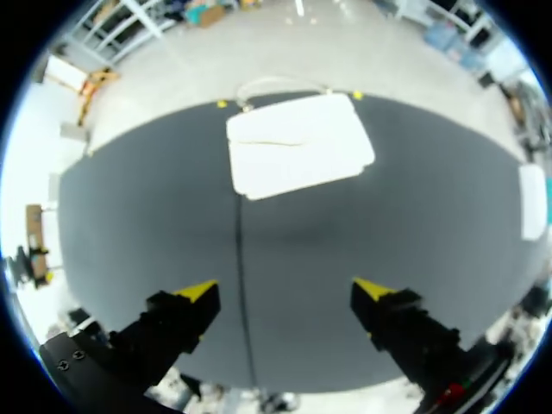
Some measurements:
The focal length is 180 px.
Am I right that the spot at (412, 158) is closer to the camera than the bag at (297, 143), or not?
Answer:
no
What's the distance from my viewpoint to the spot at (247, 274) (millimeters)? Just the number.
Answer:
300
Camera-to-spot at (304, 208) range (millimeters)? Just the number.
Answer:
293
